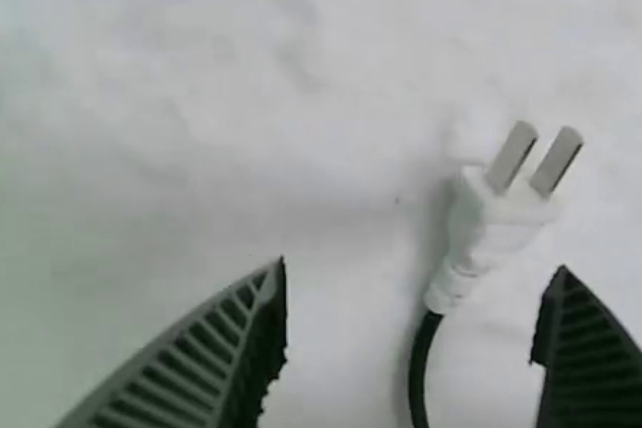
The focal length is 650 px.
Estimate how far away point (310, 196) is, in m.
0.153
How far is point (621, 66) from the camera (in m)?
0.140
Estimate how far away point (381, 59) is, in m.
0.139
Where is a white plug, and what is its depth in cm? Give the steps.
Location: (502, 208)
Endpoints: (460, 170), (524, 245)
Size in pixels = sqrt((524 - 460)^2 + (245 - 170)^2) = 99 px
True size ≈ 2.2 cm
Distance = focal length * true size / size in pixels = 650 * 2.2 / 99 = 14.4 cm
